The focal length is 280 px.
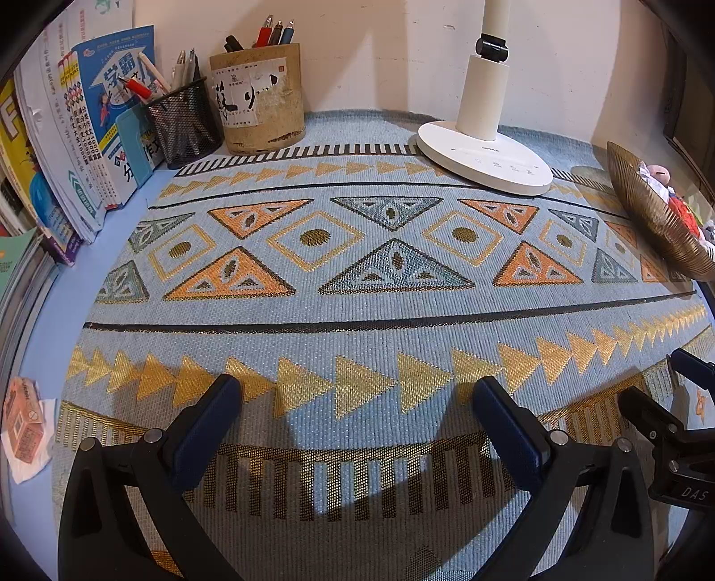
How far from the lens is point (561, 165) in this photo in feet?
0.917

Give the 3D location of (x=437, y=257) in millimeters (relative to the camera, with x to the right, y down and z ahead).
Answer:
(50, -25, 160)

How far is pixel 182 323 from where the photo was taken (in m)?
0.131

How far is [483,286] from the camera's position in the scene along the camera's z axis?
14.7cm

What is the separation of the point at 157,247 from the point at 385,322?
0.177 meters

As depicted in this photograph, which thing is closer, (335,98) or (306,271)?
(306,271)

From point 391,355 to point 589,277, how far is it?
0.563ft

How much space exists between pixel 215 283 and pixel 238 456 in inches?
3.88

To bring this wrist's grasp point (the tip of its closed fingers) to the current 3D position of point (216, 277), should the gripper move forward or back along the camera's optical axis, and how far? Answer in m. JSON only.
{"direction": "forward", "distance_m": 0.020}

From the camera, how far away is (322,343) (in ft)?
0.415

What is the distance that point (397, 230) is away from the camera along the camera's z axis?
0.570ft

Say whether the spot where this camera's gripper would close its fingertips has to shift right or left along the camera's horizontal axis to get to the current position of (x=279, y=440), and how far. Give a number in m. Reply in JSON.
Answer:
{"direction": "left", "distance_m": 0.030}

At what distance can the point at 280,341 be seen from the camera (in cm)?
12.7

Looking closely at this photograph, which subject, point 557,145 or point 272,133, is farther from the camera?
point 557,145

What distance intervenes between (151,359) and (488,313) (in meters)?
0.185

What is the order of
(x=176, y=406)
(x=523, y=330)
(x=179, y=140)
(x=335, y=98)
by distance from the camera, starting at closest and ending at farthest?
(x=176, y=406)
(x=523, y=330)
(x=179, y=140)
(x=335, y=98)

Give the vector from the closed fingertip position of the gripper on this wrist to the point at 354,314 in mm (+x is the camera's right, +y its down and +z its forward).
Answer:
(0, -27, 6)

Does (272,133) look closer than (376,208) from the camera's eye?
No

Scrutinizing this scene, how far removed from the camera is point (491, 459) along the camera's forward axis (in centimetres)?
9.2

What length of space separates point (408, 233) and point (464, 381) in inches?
3.93

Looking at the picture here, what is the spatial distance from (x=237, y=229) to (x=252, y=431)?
13.5cm

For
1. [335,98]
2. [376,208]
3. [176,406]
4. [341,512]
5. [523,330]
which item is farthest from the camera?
[335,98]

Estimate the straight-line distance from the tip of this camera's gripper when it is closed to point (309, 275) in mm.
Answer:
57

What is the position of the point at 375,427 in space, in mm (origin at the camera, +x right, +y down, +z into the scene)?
(8, 53, 104)

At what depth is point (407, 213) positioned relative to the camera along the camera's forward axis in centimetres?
18.5

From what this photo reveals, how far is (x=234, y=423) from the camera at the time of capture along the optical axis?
102 millimetres

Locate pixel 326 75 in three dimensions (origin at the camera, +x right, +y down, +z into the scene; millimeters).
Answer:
(-34, -274, 254)
